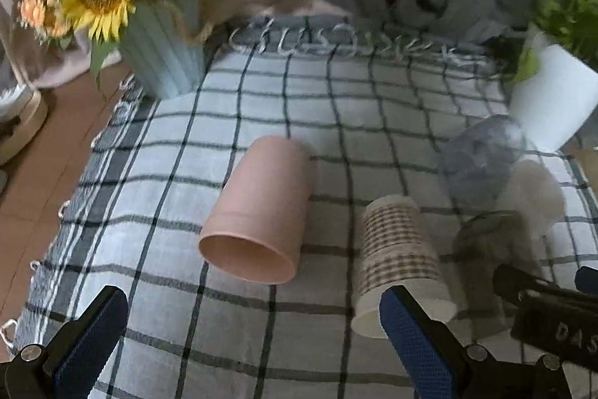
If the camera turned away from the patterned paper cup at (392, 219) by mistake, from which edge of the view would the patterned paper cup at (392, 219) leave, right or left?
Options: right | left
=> right
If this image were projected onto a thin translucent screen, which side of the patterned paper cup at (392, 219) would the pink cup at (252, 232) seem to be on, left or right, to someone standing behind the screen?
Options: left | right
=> right
